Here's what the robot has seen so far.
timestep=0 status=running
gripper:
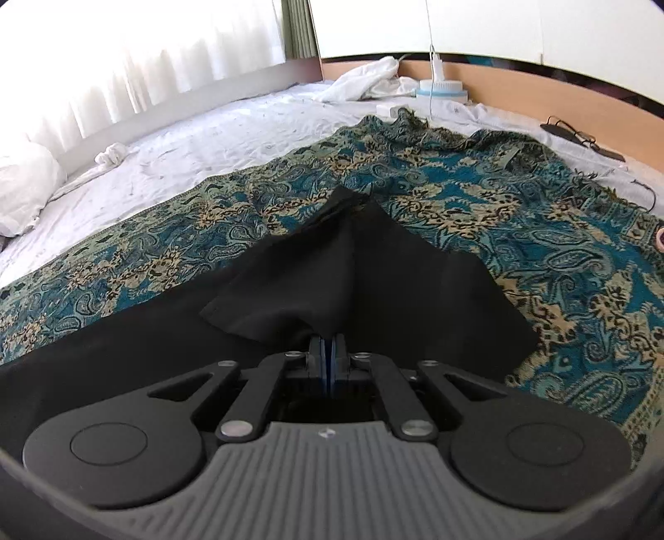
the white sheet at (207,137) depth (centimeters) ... 80.9
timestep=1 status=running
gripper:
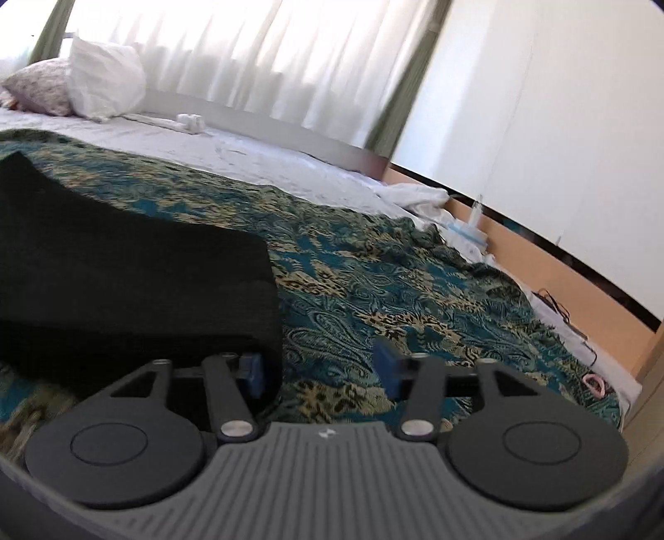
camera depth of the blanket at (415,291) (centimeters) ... 37.9
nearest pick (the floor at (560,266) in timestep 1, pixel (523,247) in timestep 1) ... floor at (560,266) in timestep 1
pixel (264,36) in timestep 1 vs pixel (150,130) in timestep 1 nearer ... pixel (150,130) in timestep 1
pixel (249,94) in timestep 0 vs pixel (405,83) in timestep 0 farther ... pixel (249,94) in timestep 0
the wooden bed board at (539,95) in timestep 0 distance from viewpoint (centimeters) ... 52.6
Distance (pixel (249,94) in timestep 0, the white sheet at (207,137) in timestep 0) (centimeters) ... 78.3
